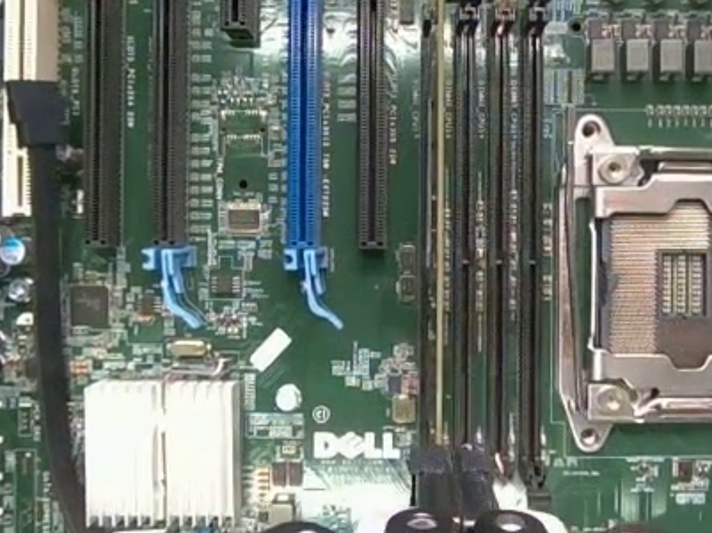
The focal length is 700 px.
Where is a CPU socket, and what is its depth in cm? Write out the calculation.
Location: (680, 240)
Opposite edges: (681, 148), (681, 421)
Span in pixels = 421 - 148 = 273 px
Physical span ≈ 8.3 cm
Depth = focal length × physical span / span in pixels = 700 × 8.3 / 273 = 21.3 cm
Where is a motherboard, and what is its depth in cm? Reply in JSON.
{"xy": [441, 98], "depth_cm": 21.0}
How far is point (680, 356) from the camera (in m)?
0.213
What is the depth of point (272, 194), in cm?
21.5
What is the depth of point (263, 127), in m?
0.215
